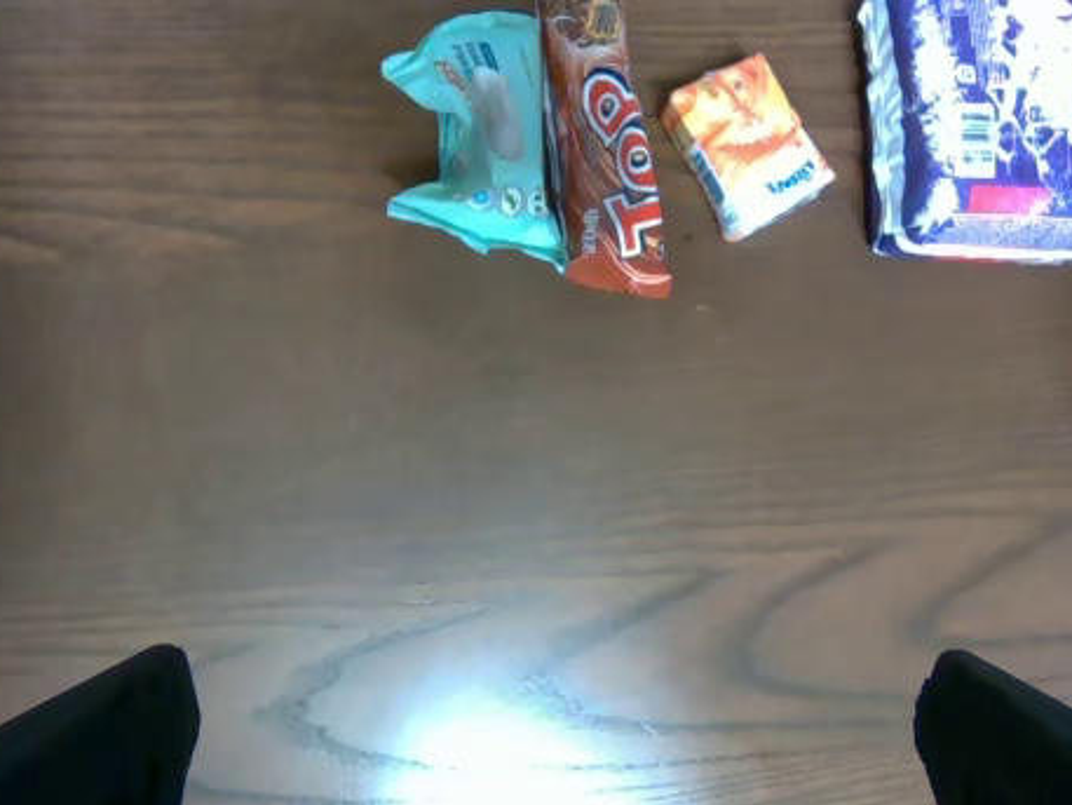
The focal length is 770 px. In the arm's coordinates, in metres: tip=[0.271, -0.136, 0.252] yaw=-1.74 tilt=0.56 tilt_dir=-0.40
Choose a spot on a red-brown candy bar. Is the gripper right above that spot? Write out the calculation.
Red-brown candy bar: at (604, 153)
Going straight down, the gripper lands at: (468, 544)
Error right in the picture: about 0.054 m
Error up in the picture: about 0.175 m
Picture right, in the arm's axes = (cos(yaw), sin(yaw)) = (cos(-1.74), sin(-1.74)) = (-0.168, -0.986)
Picture up, in the arm's axes = (-sin(yaw), cos(yaw)) = (0.986, -0.168)
Move = error right * picture right + error up * picture up = 0.054 * (-0.168, -0.986) + 0.175 * (0.986, -0.168) = (0.163, -0.083) m
Goal = tip + move = (0.271, -0.136) + (0.163, -0.083) = (0.434, -0.219) m
Length of the move = sqrt(0.163^2 + (-0.083)^2) = 0.183 m
Lined up (within 0.02 m)? 0.183 >= 0.02, so no
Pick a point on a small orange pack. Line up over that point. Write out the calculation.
Small orange pack: at (749, 144)
Going straight down, the gripper lands at: (468, 544)
Error right in the picture: about 0.122 m
Error up in the picture: about 0.184 m
Picture right, in the arm's axes = (cos(yaw), sin(yaw)) = (cos(-1.74), sin(-1.74)) = (-0.168, -0.986)
Picture up, in the arm's axes = (-sin(yaw), cos(yaw)) = (0.986, -0.168)
Move = error right * picture right + error up * picture up = 0.122 * (-0.168, -0.986) + 0.184 * (0.986, -0.168) = (0.161, -0.151) m
Goal = tip + move = (0.271, -0.136) + (0.161, -0.151) = (0.432, -0.287) m
Length of the move = sqrt(0.161^2 + (-0.151)^2) = 0.221 m
Already lined up (within 0.02 m)? 0.221 >= 0.02, so no
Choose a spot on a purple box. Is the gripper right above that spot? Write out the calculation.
Purple box: at (1012, 118)
Going straight down, the gripper lands at: (468, 544)
Error right in the picture: about 0.230 m
Error up in the picture: about 0.191 m
Picture right, in the arm's axes = (cos(yaw), sin(yaw)) = (cos(-1.74), sin(-1.74)) = (-0.168, -0.986)
Picture up, in the arm's axes = (-sin(yaw), cos(yaw)) = (0.986, -0.168)
Move = error right * picture right + error up * picture up = 0.230 * (-0.168, -0.986) + 0.191 * (0.986, -0.168) = (0.150, -0.259) m
Goal = tip + move = (0.271, -0.136) + (0.150, -0.259) = (0.421, -0.395) m
Length of the move = sqrt(0.150^2 + (-0.259)^2) = 0.299 m
Lined up (within 0.02 m)? 0.299 >= 0.02, so no
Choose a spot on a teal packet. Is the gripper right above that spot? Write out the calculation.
Teal packet: at (472, 137)
Going straight down, the gripper lands at: (468, 544)
Error right in the picture: about -0.004 m
Error up in the picture: about 0.177 m
Picture right, in the arm's axes = (cos(yaw), sin(yaw)) = (cos(-1.74), sin(-1.74)) = (-0.168, -0.986)
Picture up, in the arm's axes = (-sin(yaw), cos(yaw)) = (0.986, -0.168)
Move = error right * picture right + error up * picture up = -0.004 * (-0.168, -0.986) + 0.177 * (0.986, -0.168) = (0.175, -0.026) m
Goal = tip + move = (0.271, -0.136) + (0.175, -0.026) = (0.446, -0.162) m
Length of the move = sqrt(0.175^2 + (-0.026)^2) = 0.177 m
Lined up (within 0.02 m)? 0.177 >= 0.02, so no
